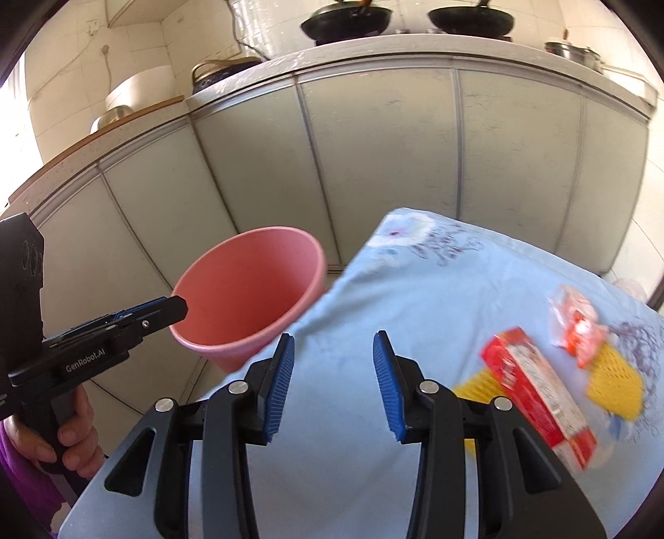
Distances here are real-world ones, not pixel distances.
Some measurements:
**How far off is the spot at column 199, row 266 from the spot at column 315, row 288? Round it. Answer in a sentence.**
A straight line from the spot at column 315, row 288 to the spot at column 199, row 266 would be 21 centimeters long.

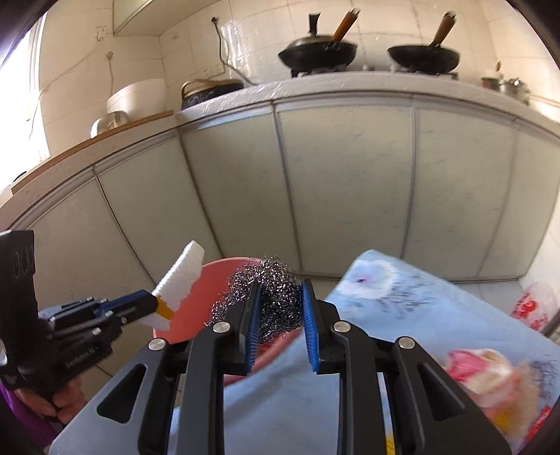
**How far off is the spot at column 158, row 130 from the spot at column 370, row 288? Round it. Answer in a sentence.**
A straight line from the spot at column 370, row 288 to the spot at column 158, row 130 would be 74 centimeters long.

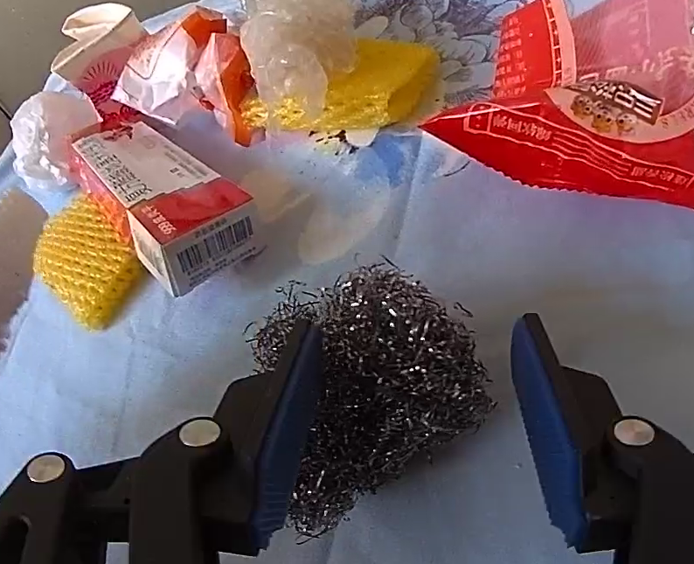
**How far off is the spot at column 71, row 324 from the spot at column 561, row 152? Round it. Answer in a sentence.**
A straight line from the spot at column 561, row 152 to the spot at column 71, row 324 would be 22 centimeters long.

